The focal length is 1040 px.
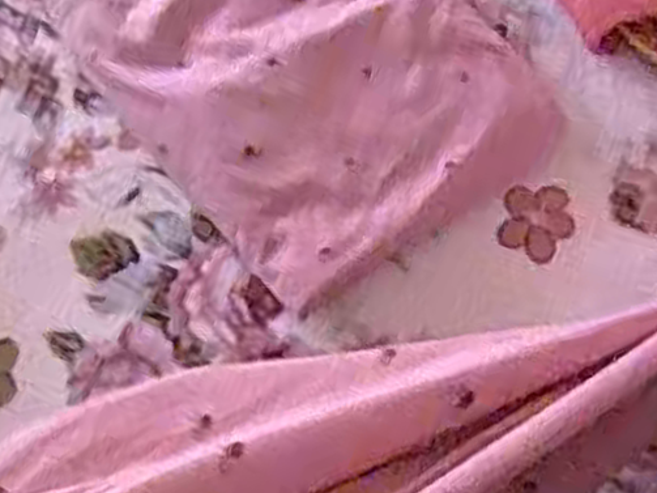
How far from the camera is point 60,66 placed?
0.772 metres

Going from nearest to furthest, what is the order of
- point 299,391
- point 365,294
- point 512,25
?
point 299,391, point 365,294, point 512,25

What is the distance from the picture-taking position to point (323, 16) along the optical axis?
2.422 ft

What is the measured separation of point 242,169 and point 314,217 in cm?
5.9

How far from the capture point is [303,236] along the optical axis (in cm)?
69.4

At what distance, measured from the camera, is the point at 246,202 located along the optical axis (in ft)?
2.286

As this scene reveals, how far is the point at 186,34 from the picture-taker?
737 mm

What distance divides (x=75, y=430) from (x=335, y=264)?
0.273m

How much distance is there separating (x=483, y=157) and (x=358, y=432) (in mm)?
361

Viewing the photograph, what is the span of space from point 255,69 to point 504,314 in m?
0.241

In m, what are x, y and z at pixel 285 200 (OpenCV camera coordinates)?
(-0.029, -0.031, 0.701)

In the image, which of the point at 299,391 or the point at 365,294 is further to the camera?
the point at 365,294

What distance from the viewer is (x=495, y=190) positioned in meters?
0.728

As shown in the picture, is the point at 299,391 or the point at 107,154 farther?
the point at 107,154

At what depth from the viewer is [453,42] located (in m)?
0.736

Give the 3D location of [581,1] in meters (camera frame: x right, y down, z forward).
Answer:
(0.189, -0.182, 0.777)

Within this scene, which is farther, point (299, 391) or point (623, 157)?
point (623, 157)

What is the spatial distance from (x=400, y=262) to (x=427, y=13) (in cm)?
18.1

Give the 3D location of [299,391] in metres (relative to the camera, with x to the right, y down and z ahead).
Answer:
(-0.013, 0.065, 0.470)

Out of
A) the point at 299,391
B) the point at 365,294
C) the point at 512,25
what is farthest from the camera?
the point at 512,25

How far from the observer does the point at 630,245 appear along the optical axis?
2.402ft

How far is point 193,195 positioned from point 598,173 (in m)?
0.285

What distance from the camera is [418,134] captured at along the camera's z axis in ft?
2.368
